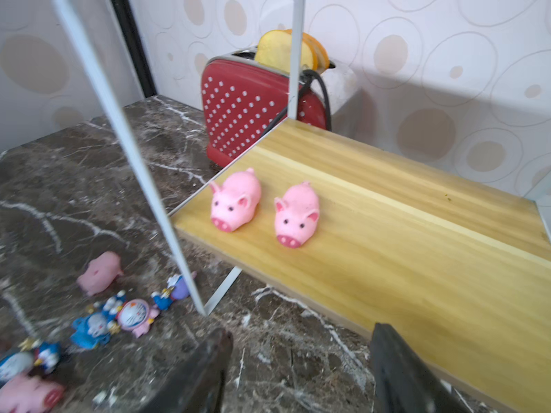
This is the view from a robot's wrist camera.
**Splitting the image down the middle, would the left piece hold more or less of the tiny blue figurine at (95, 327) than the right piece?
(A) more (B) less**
A

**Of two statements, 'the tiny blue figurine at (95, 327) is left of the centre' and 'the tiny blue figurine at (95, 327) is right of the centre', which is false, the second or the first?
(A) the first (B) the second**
B

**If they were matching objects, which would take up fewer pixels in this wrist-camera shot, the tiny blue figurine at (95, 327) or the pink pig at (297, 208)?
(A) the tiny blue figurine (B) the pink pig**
A

